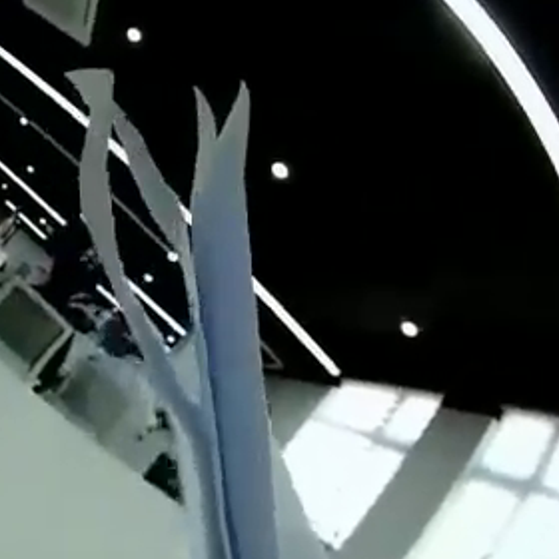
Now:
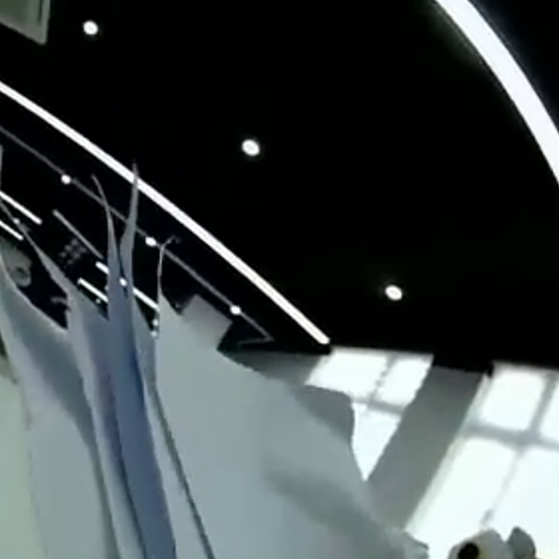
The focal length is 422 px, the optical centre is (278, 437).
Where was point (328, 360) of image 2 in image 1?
[337, 392]
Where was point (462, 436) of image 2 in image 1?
[465, 479]
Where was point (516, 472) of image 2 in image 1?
[516, 518]
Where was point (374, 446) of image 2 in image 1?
[376, 481]
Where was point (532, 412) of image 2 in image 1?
[537, 459]
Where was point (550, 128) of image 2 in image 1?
out of view
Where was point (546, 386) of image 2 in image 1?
[552, 434]
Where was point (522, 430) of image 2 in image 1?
[525, 477]
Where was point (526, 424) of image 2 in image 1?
[530, 471]
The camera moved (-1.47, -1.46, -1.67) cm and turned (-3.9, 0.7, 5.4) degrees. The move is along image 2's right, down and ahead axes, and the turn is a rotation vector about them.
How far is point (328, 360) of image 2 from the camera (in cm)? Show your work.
Match in image 1: (337, 392)
Lens distortion: small
Without the rotation = (337, 392) rotated by (3.9, -0.7, -5.4) degrees = (326, 358)
Shift in x = 326 − 328 = -2 px, too small to triangulate
Depth by eye ≈ 516.6 cm
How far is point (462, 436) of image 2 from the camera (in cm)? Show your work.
Match in image 1: (465, 479)
Lens distortion: too large to triangulate
Depth by eye ≈ 316.0 cm
